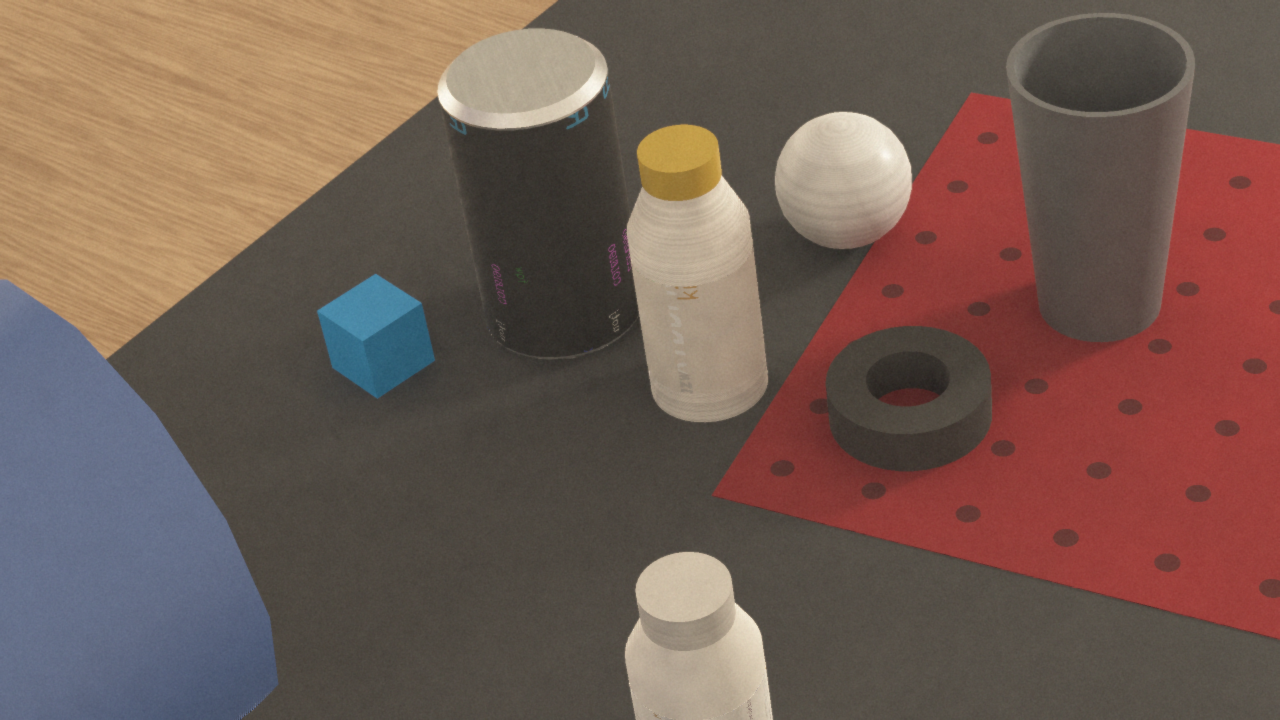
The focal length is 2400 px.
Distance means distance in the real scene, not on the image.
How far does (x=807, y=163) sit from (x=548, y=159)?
12.2cm

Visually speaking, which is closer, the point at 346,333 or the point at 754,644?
the point at 754,644

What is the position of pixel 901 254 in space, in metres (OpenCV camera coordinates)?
(0.109, -0.044, 1.001)

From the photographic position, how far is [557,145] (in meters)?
0.907

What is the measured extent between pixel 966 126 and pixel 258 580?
381 mm

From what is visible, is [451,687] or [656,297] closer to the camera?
[451,687]

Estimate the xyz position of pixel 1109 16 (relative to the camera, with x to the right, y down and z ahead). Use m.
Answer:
(0.178, -0.130, 0.911)

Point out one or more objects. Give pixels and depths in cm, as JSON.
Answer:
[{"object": "ball", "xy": [843, 180], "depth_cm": 97.0}, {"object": "can", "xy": [542, 191], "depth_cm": 91.8}]

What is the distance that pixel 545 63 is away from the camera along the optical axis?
3.025 ft

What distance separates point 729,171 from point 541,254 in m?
0.153

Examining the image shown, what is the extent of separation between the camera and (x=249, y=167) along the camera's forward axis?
8.109ft

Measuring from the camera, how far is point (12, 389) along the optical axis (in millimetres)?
375

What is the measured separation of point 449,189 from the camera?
1.078 m

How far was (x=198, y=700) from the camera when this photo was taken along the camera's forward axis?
389 millimetres

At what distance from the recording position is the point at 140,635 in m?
0.375

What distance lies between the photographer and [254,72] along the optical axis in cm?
261.0

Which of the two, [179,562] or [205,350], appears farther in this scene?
[205,350]

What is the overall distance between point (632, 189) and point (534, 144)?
161mm
